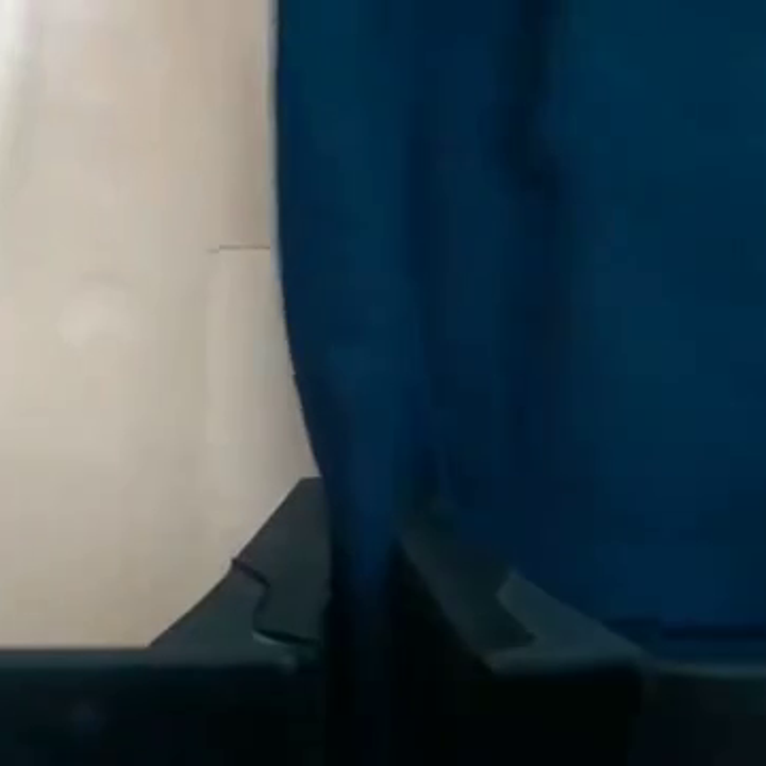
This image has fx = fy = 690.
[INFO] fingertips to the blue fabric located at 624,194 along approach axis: 4 cm
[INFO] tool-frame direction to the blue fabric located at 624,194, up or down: up
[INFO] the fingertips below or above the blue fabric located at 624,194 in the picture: below
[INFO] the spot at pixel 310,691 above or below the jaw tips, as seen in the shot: below
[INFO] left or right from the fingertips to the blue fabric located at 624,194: right
